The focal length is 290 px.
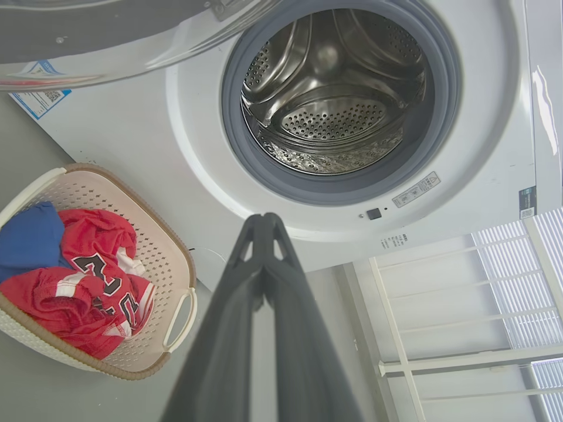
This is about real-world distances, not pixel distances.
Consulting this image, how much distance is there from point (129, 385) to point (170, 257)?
24.7 centimetres

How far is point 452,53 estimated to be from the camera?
1.201 ft

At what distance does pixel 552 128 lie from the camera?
1.302 ft

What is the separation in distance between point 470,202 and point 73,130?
0.691 meters

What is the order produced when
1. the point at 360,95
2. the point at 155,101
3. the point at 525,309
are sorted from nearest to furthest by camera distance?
1. the point at 155,101
2. the point at 360,95
3. the point at 525,309

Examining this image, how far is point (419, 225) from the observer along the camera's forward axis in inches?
20.65

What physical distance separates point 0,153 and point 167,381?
20.53 inches

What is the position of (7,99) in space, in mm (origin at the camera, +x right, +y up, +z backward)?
(-487, 198, -475)

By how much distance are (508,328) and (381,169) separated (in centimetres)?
142.9

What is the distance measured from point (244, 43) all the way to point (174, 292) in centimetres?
44.1

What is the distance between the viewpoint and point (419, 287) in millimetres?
1654

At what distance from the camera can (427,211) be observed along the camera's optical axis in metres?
0.511

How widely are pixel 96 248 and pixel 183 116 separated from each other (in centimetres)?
25.3

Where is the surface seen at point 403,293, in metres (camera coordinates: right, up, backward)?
(0.709, -0.486, -1.702)

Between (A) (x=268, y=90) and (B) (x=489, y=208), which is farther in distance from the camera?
(A) (x=268, y=90)

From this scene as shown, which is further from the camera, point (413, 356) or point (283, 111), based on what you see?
point (413, 356)

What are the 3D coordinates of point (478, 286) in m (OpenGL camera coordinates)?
(1.014, -0.389, -1.486)

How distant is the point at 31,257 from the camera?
38.8 cm

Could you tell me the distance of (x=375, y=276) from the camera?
1.796 m

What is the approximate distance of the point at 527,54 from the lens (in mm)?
346

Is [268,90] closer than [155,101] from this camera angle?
No

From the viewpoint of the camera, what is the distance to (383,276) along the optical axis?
5.862 ft

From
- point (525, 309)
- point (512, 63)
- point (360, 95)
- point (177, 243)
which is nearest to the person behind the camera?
point (512, 63)
